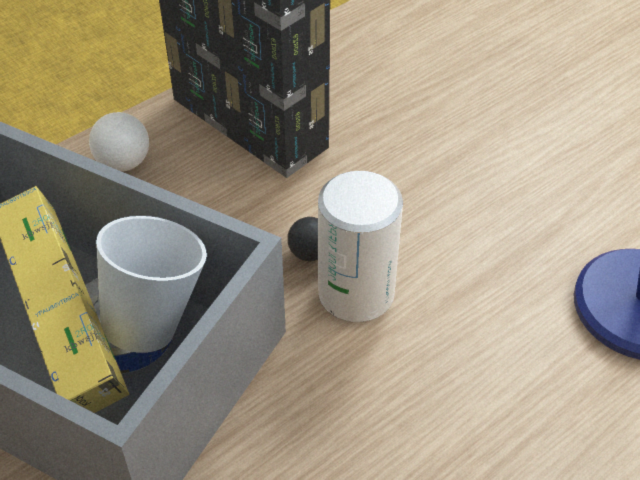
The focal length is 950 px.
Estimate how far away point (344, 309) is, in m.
0.80
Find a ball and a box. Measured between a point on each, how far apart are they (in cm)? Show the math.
Ball: pixel (119, 141), depth: about 89.2 cm
Box: pixel (58, 304), depth: about 70.9 cm
Offset across the image: about 14.0 cm
Depth offset = 89.2 - 70.9 = 18.3 cm
Total distance = sqrt(offset across the image^2 + depth offset^2) = sqrt(14.0^2 + 18.3^2) = 23.0 cm
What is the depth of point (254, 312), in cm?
72.2
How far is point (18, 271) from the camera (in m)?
0.73
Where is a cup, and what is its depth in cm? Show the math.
Position in the image: (140, 299)
Opposite edges: (151, 217), (151, 351)
Span in pixels = 351 - 217 = 134 px
True span: about 10.3 cm
Depth = focal length * true span / span in pixels = 950 * 10.3 / 134 = 73.0 cm
